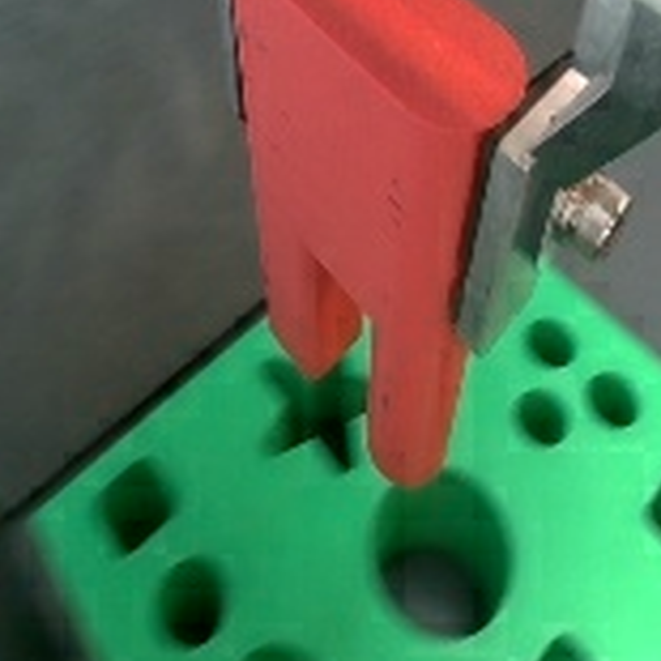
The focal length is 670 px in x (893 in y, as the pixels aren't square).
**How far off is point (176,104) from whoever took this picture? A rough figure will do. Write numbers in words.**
Thirty-five centimetres.

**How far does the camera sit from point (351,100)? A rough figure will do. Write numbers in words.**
Twelve centimetres.

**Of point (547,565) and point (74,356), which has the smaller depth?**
Point (547,565).

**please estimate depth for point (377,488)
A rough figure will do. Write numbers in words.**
Twenty-six centimetres.

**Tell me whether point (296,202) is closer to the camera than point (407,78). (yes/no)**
No.

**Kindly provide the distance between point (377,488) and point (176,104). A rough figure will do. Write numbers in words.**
Nineteen centimetres.

